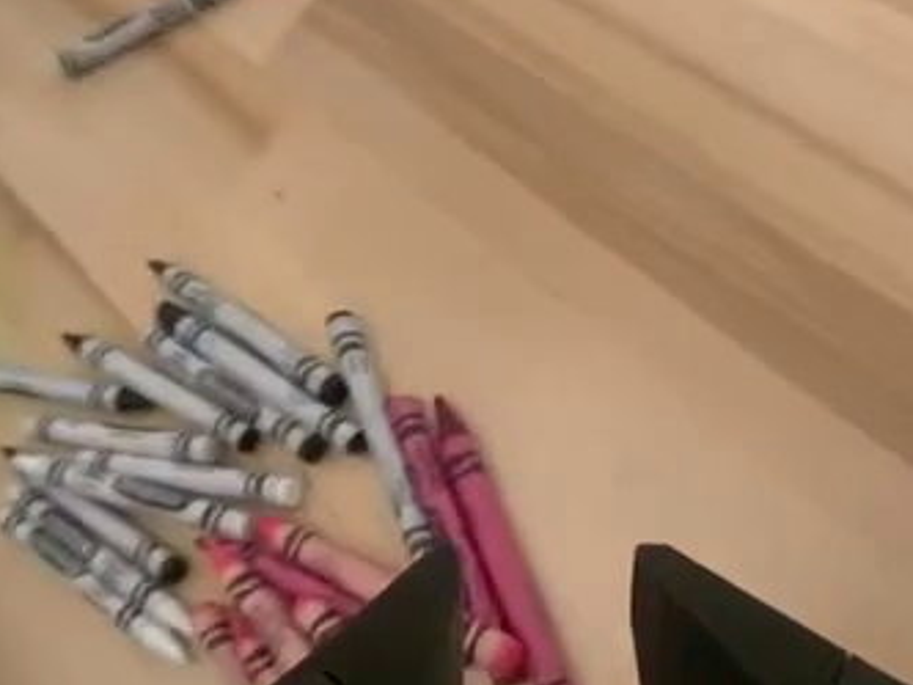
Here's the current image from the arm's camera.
Prompt: If this photo were flipped horizontally, which side of the red crayon @ (493, 650) would the grey-white crayon @ (199, 298) appear on, left or right?
Response: right

Prompt: Sorting the grey-white crayon @ (199, 298) and the red crayon @ (493, 650) by pixel row counted from the top, largest first, which ends up first in the list: the red crayon @ (493, 650) or the grey-white crayon @ (199, 298)?
Response: the red crayon

Prompt: If you flipped this picture across its horizontal axis, on which side of the grey-white crayon @ (199, 298) would the red crayon @ (493, 650) be: left or right?
Response: right

